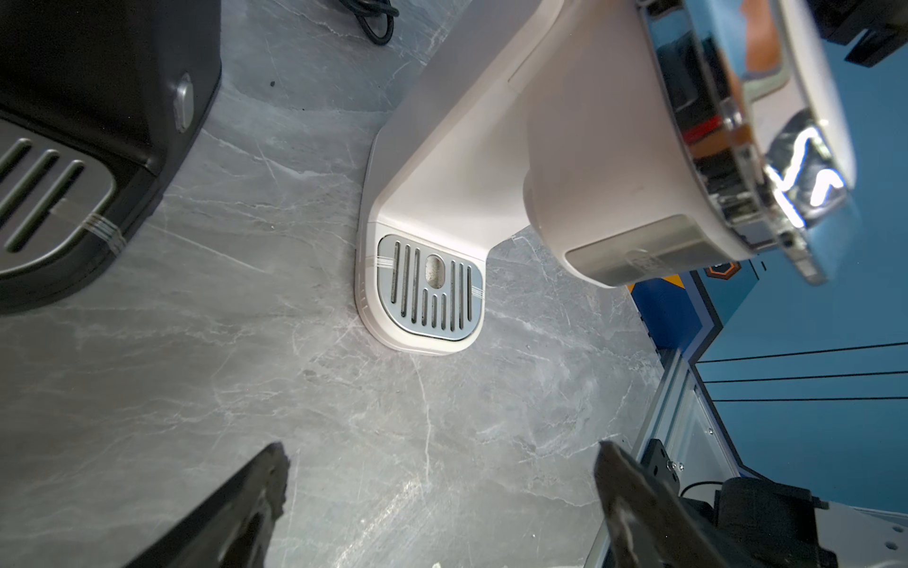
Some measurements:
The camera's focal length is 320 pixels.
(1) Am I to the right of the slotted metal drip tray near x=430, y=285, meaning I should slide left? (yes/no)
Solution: Yes.
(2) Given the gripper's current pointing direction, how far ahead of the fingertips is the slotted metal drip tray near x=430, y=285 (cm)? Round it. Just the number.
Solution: 17
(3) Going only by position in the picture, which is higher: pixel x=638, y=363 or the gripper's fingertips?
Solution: Pixel x=638, y=363.
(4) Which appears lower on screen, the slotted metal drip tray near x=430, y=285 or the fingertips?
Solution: The fingertips.
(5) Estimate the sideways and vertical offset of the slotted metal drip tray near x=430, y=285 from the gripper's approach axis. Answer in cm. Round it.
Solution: 1 left / 3 down
